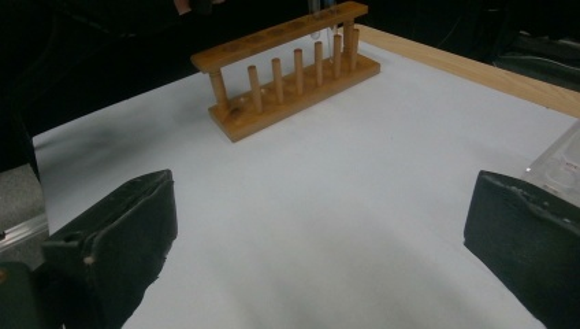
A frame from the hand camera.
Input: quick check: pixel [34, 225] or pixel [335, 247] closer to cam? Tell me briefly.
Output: pixel [335, 247]
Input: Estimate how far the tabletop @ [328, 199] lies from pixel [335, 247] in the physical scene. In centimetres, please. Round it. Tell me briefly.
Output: The distance is about 5 cm.
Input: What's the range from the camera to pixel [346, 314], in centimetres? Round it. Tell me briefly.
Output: Roughly 20 cm.
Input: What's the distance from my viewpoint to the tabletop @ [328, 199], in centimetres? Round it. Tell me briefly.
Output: Close to 28 cm.
